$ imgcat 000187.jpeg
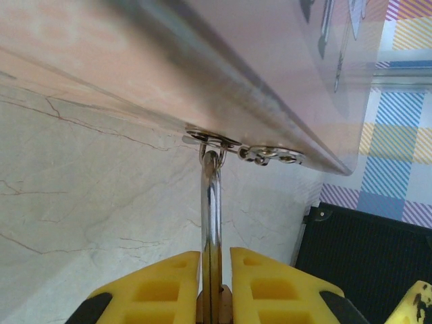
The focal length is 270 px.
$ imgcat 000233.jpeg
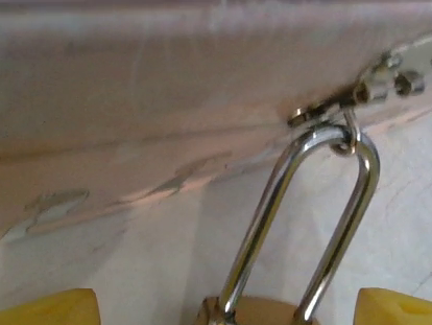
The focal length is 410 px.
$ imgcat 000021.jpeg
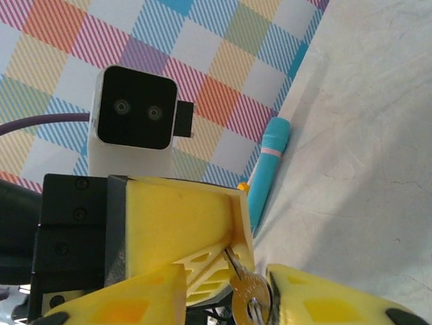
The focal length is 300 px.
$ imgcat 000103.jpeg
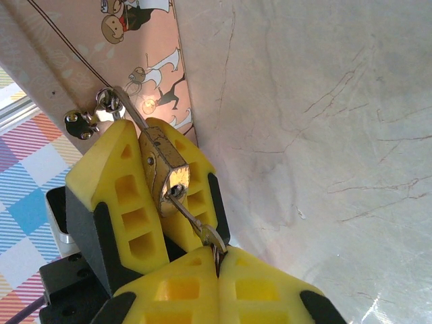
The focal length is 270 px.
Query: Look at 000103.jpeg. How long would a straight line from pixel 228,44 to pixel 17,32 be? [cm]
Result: 8.6 cm.
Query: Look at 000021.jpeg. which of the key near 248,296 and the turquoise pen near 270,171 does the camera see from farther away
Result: The turquoise pen.
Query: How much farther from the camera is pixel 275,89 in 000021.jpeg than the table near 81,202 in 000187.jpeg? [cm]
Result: 60.5 cm.
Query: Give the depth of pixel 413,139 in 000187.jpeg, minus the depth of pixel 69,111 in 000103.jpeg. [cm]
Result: 47.3 cm.
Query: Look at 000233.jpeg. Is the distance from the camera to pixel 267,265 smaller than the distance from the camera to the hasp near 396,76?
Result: No.
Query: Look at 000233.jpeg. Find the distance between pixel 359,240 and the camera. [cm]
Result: 14.2 cm.
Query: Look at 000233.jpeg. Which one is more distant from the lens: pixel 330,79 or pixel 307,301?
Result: Pixel 307,301.
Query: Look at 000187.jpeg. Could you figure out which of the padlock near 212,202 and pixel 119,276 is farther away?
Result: Pixel 119,276.
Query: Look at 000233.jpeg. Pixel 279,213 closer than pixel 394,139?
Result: Yes.
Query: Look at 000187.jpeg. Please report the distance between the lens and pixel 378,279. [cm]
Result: 39.1 cm.
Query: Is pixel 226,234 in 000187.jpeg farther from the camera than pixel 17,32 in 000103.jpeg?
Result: Yes.
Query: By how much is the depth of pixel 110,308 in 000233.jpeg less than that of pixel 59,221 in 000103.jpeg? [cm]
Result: 6.2 cm.
